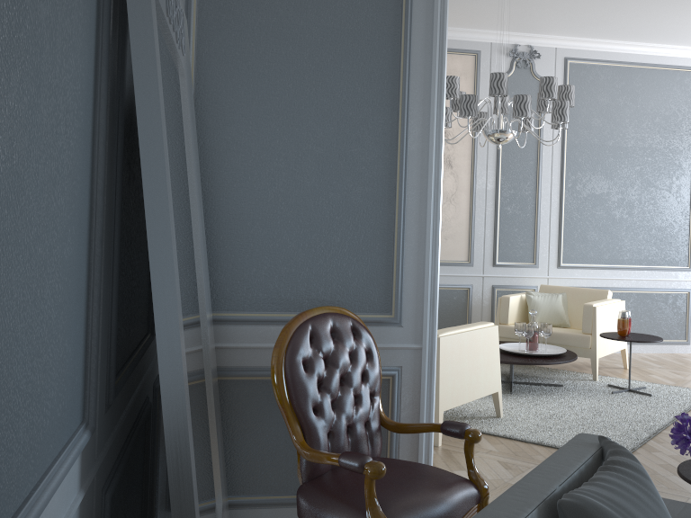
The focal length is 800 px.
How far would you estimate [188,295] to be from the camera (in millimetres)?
1980

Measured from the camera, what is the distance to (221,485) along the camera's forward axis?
264 cm

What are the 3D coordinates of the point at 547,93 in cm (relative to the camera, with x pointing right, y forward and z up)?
(127, 490, 104)

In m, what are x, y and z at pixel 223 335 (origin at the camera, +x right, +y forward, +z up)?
(-0.43, 2.90, -0.27)

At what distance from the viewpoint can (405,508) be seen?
2339mm

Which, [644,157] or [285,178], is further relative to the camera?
[644,157]

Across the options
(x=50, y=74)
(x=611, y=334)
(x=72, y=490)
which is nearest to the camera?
(x=50, y=74)

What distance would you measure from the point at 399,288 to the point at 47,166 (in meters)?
2.01

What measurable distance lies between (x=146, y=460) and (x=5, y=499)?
5.08 ft

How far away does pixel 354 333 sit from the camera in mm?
2802

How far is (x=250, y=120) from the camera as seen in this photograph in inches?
113

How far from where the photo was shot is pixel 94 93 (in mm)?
1361

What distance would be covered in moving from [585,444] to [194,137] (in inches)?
63.5

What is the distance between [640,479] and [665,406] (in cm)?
373

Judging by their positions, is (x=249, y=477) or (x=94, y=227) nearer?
(x=94, y=227)

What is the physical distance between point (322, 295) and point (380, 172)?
50 cm

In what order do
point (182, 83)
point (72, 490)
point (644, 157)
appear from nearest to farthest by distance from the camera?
point (72, 490) → point (182, 83) → point (644, 157)

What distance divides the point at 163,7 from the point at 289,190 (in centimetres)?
120

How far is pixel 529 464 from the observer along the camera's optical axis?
3773mm

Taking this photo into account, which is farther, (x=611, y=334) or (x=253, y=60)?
(x=611, y=334)

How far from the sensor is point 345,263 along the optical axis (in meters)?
2.94

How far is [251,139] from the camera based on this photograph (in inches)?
113

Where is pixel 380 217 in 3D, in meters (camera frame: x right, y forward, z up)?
(0.13, 2.95, 0.16)
